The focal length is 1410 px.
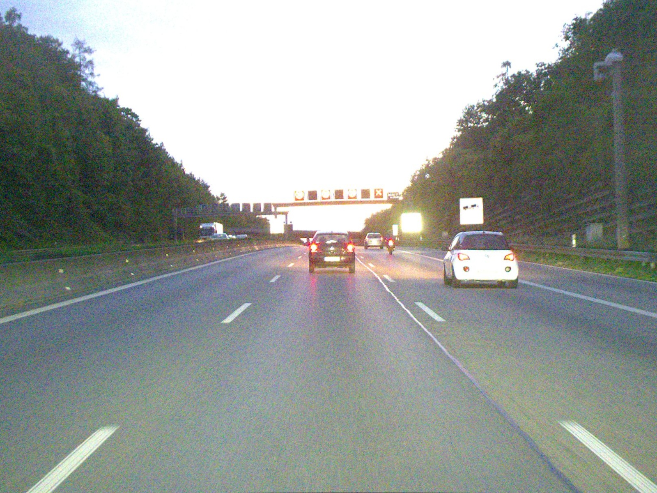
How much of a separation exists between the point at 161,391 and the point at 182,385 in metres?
0.49

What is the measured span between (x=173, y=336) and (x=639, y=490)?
12.0 m

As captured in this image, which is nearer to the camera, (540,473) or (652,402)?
(540,473)

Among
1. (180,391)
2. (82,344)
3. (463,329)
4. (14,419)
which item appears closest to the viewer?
(14,419)

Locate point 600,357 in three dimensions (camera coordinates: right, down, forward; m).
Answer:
(3.18, 1.29, 16.39)

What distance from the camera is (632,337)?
19330 mm

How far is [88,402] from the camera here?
12.3 meters

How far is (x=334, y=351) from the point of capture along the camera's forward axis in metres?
17.2

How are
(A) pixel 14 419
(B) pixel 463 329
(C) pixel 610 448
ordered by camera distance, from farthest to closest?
1. (B) pixel 463 329
2. (A) pixel 14 419
3. (C) pixel 610 448

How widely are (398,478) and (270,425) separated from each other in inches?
93.5

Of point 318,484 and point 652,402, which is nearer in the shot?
point 318,484

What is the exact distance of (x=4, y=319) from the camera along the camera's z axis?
23021mm

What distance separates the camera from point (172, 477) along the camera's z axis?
8.65 metres

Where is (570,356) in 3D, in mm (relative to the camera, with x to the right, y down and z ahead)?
(2843, 1288, 16511)

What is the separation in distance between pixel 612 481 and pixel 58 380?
7197 millimetres

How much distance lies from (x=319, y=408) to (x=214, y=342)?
23.0 feet

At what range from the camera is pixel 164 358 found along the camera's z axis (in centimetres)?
1643

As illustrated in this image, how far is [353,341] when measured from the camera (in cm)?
1871

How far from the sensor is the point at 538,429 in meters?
10.6

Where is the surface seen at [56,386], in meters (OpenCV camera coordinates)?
(-2.64, 1.35, 13.71)

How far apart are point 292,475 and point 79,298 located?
21420 mm

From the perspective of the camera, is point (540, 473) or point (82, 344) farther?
point (82, 344)

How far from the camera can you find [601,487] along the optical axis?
832cm
